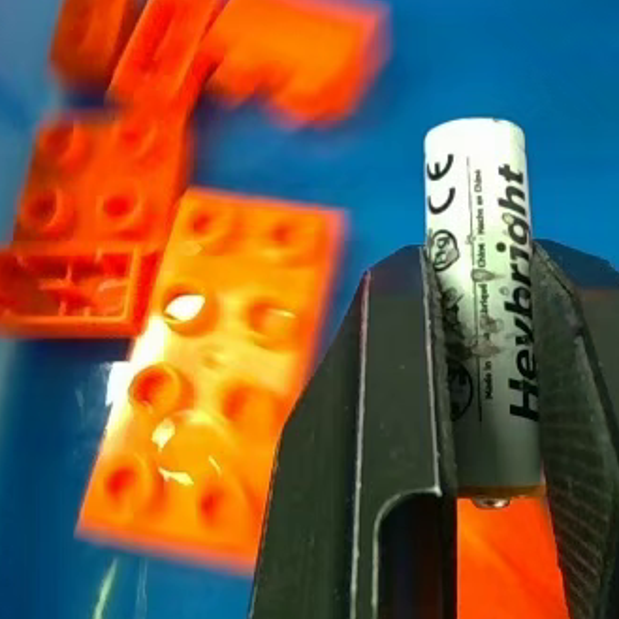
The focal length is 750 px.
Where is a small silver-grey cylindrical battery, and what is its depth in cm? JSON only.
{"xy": [480, 285], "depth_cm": 9.3}
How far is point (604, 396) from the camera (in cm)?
6.4
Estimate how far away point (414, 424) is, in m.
0.064
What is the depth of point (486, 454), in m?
0.086
